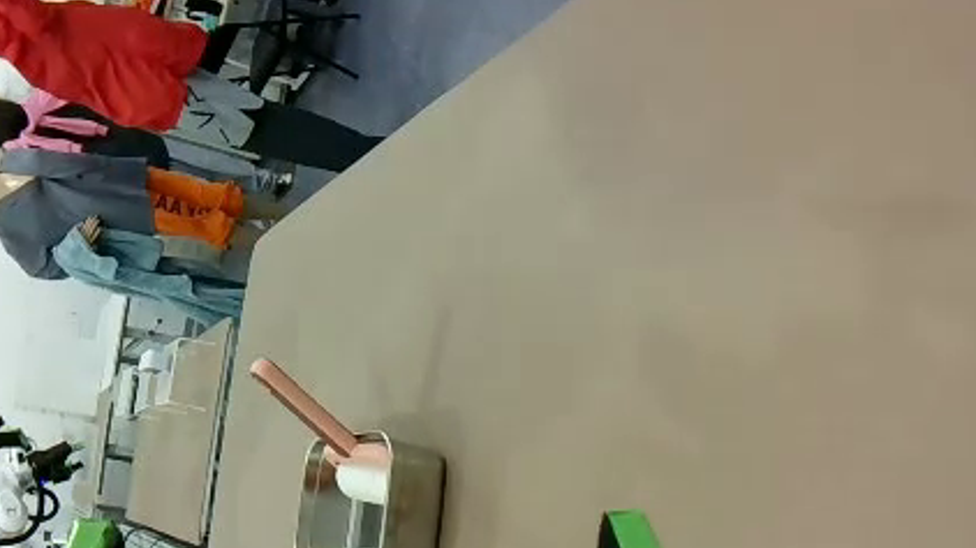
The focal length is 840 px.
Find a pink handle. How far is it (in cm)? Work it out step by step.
Location: (313, 415)
Edge pixels: (255, 361), (350, 449)
Span in pixels = sqrt((350 - 255)^2 + (449 - 361)^2) = 129 px
Real span: about 10.6 cm
Distance from the camera = focal length * real span / span in pixels = 840 * 10.6 / 129 = 69.0 cm
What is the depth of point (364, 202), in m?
0.955
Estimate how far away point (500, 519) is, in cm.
58.5
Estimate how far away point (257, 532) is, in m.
1.034
